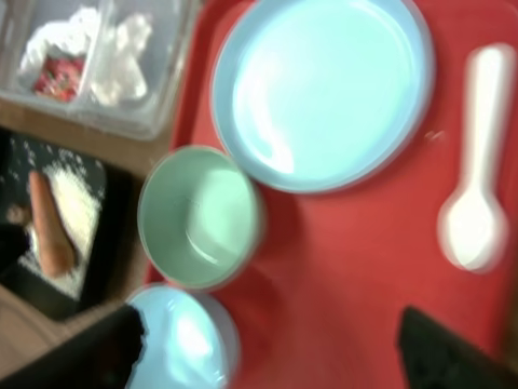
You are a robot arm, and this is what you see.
Question: right or left: where does the bowl at pixel (199, 209) have to go to get to the plate at pixel (323, 80)?
Options: right | left
Answer: right

Question: Ignoring horizontal offset, is the bowl at pixel (199, 209) down or up from the plate at pixel (323, 80) in the frame?
Options: up | down
Answer: down

Question: Is the bowl at pixel (199, 209) more than 8 centimeters wide from edge to edge?
Options: Yes | No
Answer: Yes

